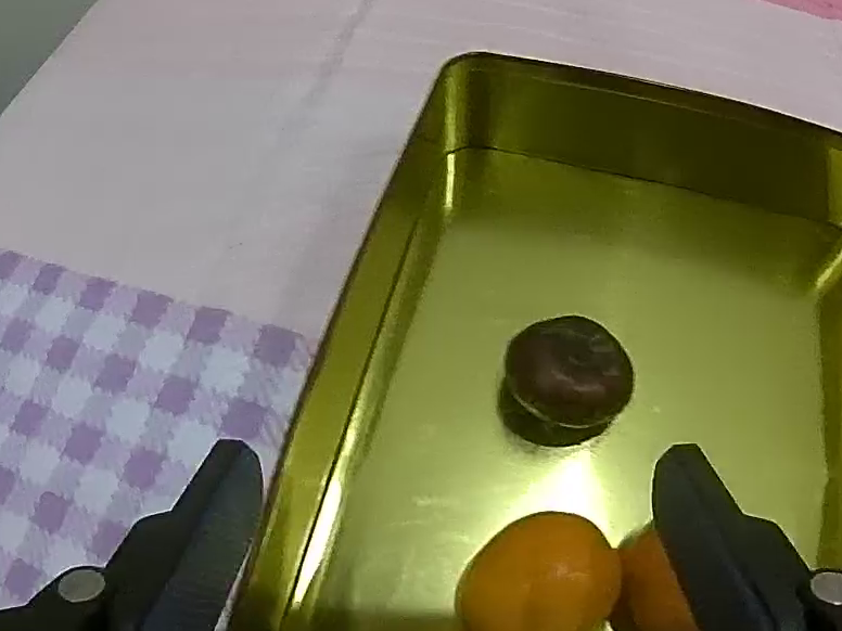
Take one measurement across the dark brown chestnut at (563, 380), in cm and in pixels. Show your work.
True span ≈ 3.6 cm
Edges: (504, 380), (634, 380)
Span in the image = 634 - 504 = 130 px
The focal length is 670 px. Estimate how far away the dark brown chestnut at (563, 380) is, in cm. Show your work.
Distance = focal length * true span / span in the image = 670 * 3.6 / 130 = 18.6 cm
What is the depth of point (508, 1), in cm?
30.6
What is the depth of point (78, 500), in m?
0.181
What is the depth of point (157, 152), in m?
0.256
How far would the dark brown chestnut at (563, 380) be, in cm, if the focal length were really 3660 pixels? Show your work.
Distance = focal length * true span / span in the image = 3660 * 3.6 / 130 = 101.4 cm
